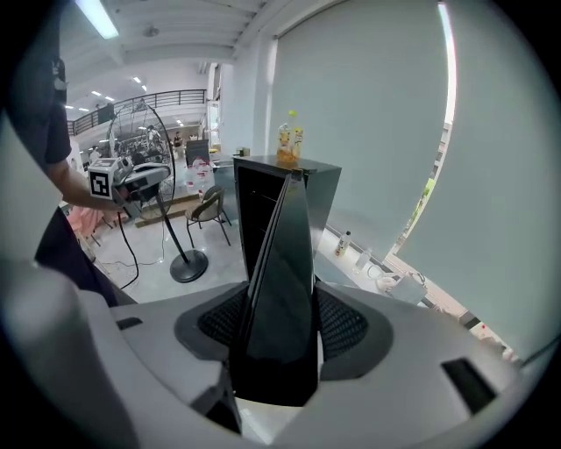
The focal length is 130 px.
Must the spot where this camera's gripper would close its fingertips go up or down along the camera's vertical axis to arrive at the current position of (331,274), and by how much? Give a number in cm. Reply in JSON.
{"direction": "down", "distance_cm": 36.0}

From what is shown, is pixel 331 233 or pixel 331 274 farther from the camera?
pixel 331 233

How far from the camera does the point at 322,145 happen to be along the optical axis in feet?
3.329

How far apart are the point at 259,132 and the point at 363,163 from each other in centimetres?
137.2

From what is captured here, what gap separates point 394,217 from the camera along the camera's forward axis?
702mm

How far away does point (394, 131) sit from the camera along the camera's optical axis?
1.788ft

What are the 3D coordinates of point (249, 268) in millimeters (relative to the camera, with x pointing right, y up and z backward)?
(-257, -374, -949)

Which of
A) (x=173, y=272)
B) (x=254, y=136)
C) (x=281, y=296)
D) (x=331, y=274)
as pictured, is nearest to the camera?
(x=281, y=296)

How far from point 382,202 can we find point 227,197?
5.797 feet

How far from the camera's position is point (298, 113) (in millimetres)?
1099

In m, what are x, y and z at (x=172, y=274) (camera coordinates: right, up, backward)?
(-1.100, -0.542, -1.029)

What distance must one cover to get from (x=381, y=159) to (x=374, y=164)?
57 mm

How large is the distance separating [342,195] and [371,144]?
0.430 metres

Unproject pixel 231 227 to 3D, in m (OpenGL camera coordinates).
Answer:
(-0.728, -0.117, -1.795)

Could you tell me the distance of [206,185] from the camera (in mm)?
2064

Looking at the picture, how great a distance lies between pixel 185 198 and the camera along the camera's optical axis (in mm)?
2097

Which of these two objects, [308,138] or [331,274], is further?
[308,138]

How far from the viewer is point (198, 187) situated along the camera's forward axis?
2.077 meters

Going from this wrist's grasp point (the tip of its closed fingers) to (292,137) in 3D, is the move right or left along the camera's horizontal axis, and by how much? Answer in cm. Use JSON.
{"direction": "right", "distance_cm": 4.0}

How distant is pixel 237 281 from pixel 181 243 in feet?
3.070

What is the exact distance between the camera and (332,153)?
0.962 metres

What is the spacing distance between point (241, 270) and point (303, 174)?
3.882 ft

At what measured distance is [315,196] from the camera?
0.465 metres

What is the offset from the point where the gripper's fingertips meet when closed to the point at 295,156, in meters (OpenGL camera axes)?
(0.057, 0.310, -0.406)

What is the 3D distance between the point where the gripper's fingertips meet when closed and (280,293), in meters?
0.012

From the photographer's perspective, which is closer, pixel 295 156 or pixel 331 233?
pixel 295 156

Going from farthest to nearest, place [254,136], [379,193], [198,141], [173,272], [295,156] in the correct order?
1. [198,141]
2. [254,136]
3. [173,272]
4. [379,193]
5. [295,156]
